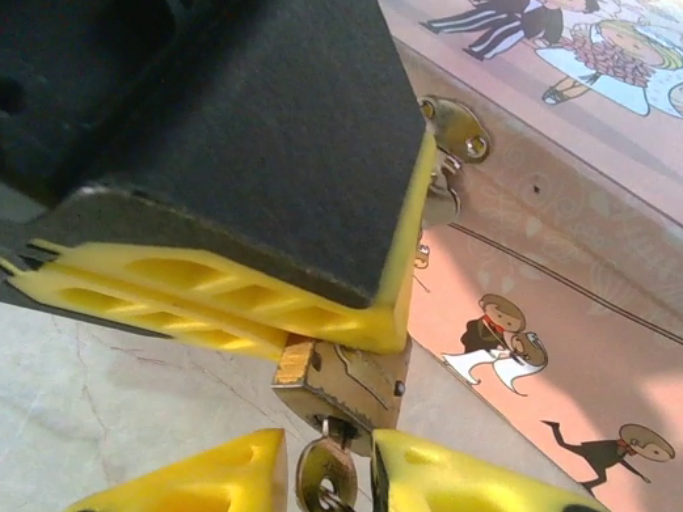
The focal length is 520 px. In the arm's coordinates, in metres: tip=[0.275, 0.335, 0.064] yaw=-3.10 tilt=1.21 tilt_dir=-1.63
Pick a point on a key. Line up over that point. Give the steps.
Key: pixel (328, 477)
Where the gripper would land: (329, 456)
Error right in the picture: about -0.001 m
Error up in the picture: about -0.005 m
Picture right, in the arm's axes = (cos(yaw), sin(yaw)) = (cos(-3.10), sin(-3.10)) = (-0.999, -0.042)
Picture up, in the arm's axes = (-sin(yaw), cos(yaw)) = (0.042, -0.999)
Move = error right * picture right + error up * picture up = -0.001 * (-0.999, -0.042) + (-0.005) * (0.042, -0.999) = (0.001, 0.005) m
Target = tip + move = (0.275, 0.335) + (0.001, 0.005) = (0.276, 0.340) m
Length of the move = sqrt(0.001^2 + 0.005^2) = 0.005 m
Lined up to begin with (within 0.02 m)? 0.005 < 0.02, so yes
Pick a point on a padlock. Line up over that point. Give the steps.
Padlock: pixel (341, 385)
Where the gripper would land: (329, 456)
Error right in the picture: about -0.003 m
Error up in the picture: about 0.004 m
Picture right, in the arm's axes = (cos(yaw), sin(yaw)) = (cos(-3.10), sin(-3.10)) = (-0.999, -0.042)
Picture up, in the arm's axes = (-sin(yaw), cos(yaw)) = (0.042, -0.999)
Move = error right * picture right + error up * picture up = -0.003 * (-0.999, -0.042) + 0.004 * (0.042, -0.999) = (0.003, -0.004) m
Target = tip + move = (0.275, 0.335) + (0.003, -0.004) = (0.278, 0.331) m
Length of the move = sqrt(0.003^2 + (-0.004)^2) = 0.005 m
Lined up to begin with (within 0.02 m)? 0.005 < 0.02, so yes
